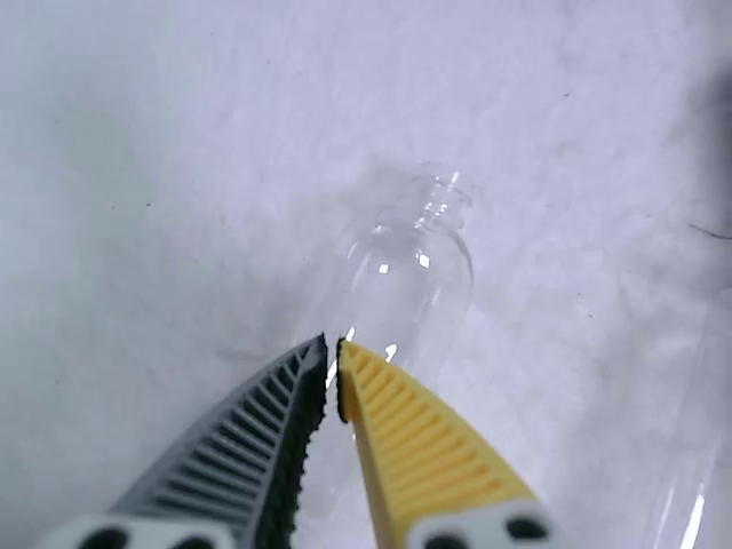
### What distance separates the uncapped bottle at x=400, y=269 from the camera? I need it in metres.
Roughly 0.172 m

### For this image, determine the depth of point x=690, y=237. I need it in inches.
Roughly 6.5 in

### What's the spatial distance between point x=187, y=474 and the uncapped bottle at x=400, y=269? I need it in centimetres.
Roughly 10.0 cm

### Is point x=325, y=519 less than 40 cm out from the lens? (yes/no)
Yes

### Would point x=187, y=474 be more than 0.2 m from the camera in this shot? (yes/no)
No

